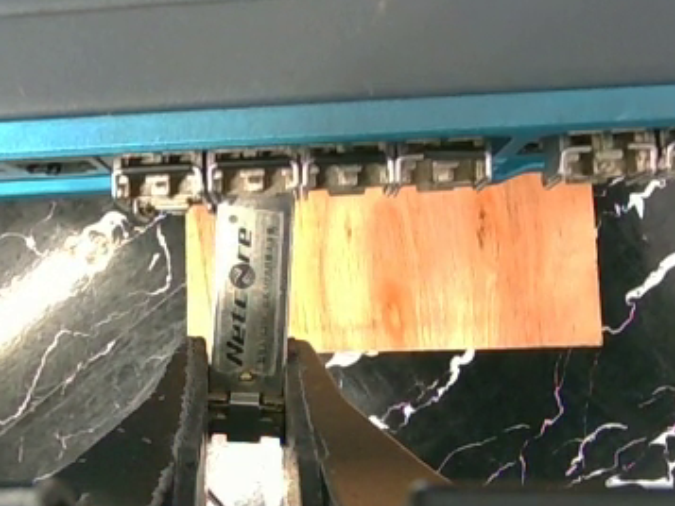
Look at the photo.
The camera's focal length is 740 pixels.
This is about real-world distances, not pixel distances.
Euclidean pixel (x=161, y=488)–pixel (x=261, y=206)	6.2 centimetres
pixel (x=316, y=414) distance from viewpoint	10.1 centimetres
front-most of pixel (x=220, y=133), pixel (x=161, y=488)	pixel (x=161, y=488)
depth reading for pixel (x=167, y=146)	10.2 centimetres
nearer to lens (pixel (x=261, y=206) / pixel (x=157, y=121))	pixel (x=157, y=121)
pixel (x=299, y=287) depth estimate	41.0 centimetres
